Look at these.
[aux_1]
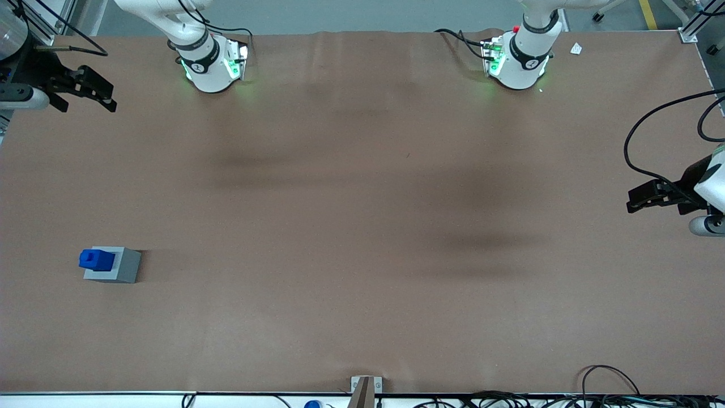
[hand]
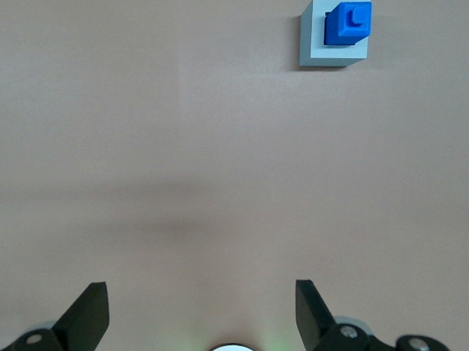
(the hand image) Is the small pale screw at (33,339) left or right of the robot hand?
left

